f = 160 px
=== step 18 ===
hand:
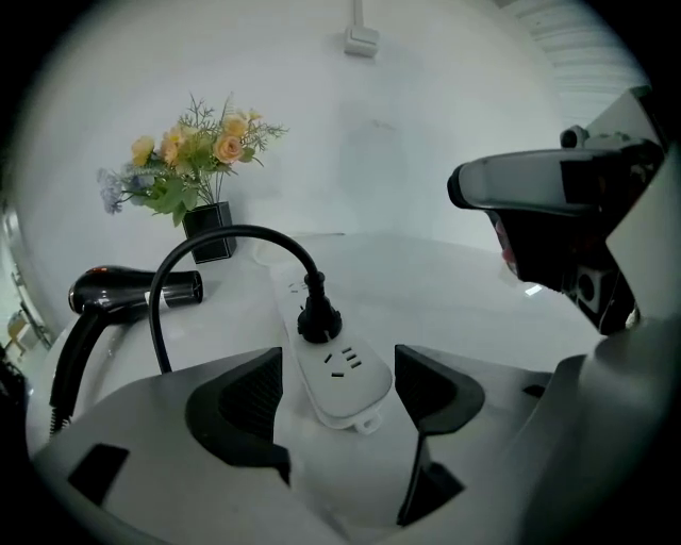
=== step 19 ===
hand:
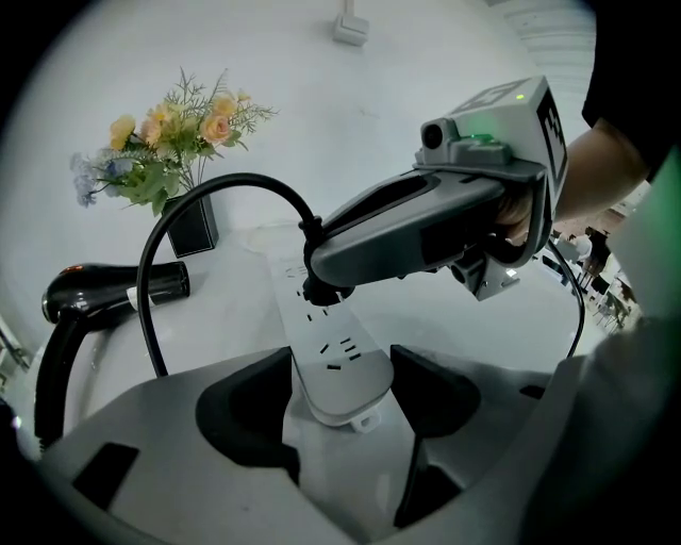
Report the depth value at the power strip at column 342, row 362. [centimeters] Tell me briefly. Close to 7.8 cm.
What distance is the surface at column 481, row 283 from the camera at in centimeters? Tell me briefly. Estimated at 10.1 cm.
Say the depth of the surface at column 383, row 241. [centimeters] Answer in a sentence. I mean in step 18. The surface at column 383, row 241 sits about 45.8 cm away.
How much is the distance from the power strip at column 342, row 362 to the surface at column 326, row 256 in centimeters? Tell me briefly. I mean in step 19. Somewhere around 5.6 cm.
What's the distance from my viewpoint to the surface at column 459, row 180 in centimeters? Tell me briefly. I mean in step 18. Roughly 6.4 cm.
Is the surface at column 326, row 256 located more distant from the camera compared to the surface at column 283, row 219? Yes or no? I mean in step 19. No.
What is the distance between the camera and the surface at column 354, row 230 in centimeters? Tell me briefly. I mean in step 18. Depth: 49.5 cm.
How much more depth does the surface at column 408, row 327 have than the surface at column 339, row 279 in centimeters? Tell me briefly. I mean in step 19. Roughly 9.7 cm farther from the camera.
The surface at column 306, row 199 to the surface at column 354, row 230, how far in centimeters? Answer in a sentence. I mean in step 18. I get 17.3 cm.
